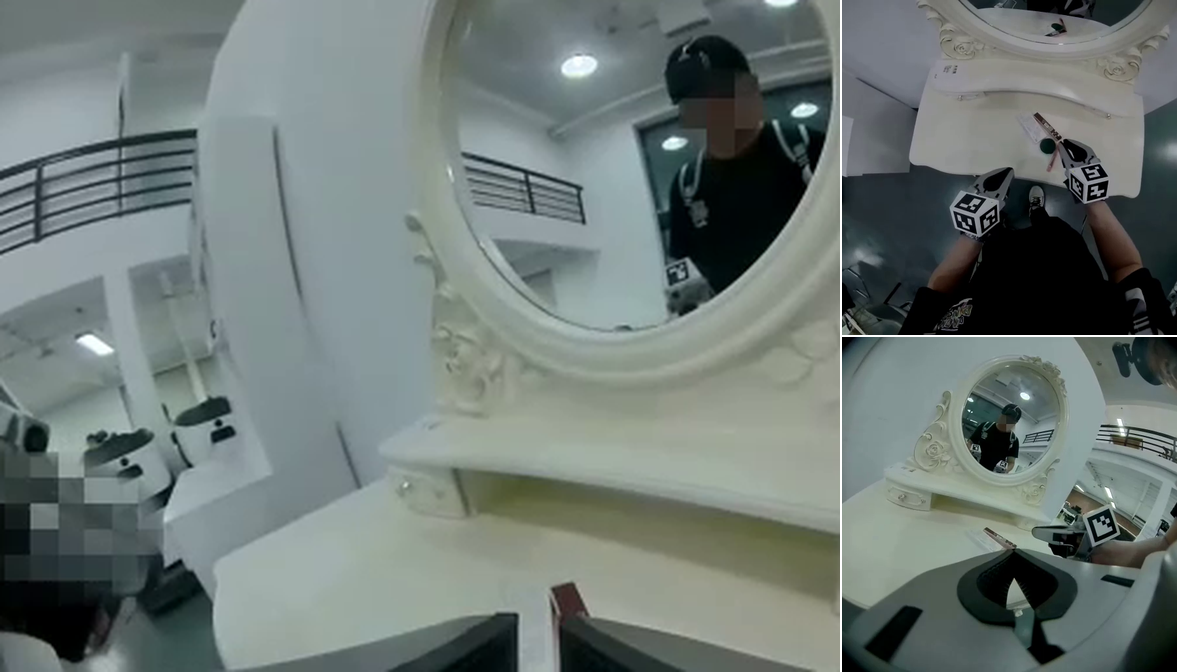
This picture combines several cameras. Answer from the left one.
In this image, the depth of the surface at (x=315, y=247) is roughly 41.1 inches.
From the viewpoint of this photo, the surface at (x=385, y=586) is 12.1 inches away.
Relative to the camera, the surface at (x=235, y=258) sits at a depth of 43.7 inches.
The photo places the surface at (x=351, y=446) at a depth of 43.9 inches.
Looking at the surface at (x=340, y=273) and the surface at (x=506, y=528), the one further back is the surface at (x=340, y=273).
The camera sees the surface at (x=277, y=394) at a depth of 43.3 inches.
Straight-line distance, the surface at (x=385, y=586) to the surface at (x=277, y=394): 34.8 inches.
